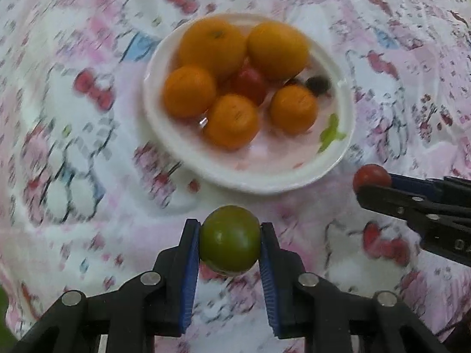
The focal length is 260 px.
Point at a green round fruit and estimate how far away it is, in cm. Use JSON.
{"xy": [229, 234], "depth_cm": 10.6}
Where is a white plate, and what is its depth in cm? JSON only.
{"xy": [277, 163], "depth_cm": 22.5}
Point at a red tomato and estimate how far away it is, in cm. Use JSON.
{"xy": [375, 175], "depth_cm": 17.6}
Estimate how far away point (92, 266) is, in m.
0.167
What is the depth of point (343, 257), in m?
0.211
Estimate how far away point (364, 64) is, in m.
0.269
